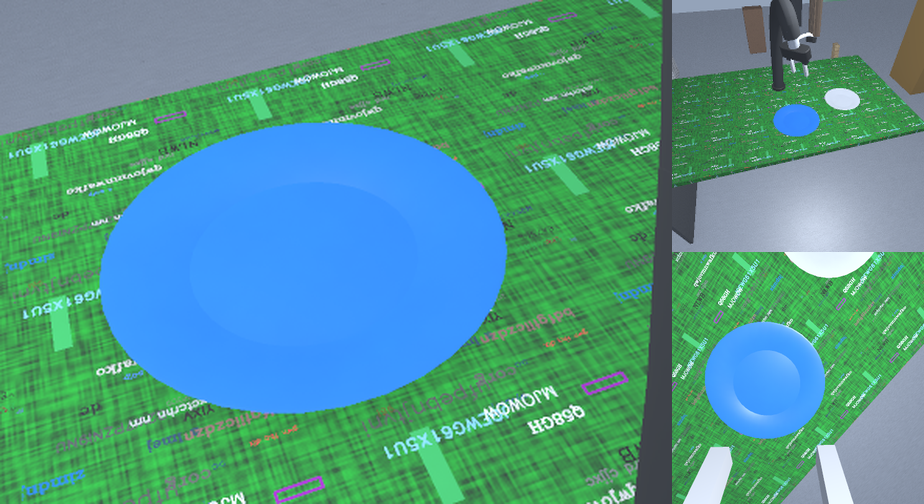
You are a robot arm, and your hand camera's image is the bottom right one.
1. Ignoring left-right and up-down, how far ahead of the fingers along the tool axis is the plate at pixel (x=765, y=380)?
~28.6 cm.
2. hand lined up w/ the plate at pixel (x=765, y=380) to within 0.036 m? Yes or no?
No.
